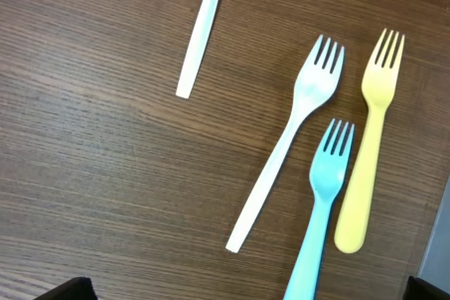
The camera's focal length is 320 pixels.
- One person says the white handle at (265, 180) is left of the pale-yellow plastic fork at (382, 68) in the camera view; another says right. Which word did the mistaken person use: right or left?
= right
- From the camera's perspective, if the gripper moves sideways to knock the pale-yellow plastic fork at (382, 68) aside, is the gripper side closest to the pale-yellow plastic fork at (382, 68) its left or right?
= right
